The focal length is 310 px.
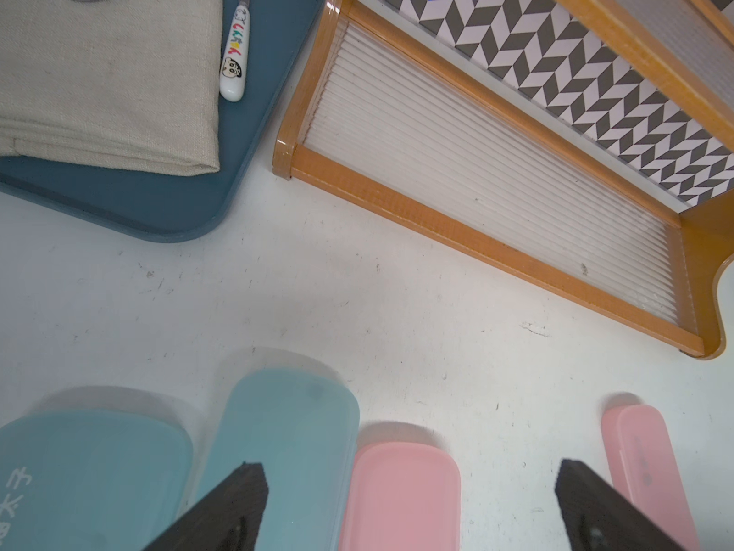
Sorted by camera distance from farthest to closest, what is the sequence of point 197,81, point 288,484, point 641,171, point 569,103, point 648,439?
point 641,171 > point 569,103 > point 648,439 > point 197,81 > point 288,484

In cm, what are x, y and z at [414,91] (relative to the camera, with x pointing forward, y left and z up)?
(32.4, -5.2, 17.5)

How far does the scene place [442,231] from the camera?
0.851 ft

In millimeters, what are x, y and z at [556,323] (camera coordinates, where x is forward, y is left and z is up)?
(293, -192, -46)

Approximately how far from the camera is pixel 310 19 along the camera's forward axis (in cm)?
30.5

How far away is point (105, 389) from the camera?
0.176 meters

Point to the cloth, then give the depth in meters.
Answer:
(73, 86), 0.206 meters

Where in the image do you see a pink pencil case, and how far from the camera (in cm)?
(406,495), 19.6 cm

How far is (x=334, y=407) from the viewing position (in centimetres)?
19.8

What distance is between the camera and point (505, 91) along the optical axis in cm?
40.3

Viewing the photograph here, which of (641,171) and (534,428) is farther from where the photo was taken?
(641,171)

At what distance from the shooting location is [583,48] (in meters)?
0.367

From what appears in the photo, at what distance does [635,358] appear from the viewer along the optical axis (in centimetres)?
31.4

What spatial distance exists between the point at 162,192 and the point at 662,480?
0.494m

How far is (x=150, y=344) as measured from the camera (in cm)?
19.0

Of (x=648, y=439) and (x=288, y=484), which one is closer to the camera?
(x=288, y=484)

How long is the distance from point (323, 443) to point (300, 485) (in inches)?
0.95

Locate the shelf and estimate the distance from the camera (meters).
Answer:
(477, 157), 0.327 meters

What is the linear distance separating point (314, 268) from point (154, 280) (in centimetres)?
9.7

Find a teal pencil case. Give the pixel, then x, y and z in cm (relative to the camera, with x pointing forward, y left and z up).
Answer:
(291, 430), at (18.8, 4.5, -8.9)

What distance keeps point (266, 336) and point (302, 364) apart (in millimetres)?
29
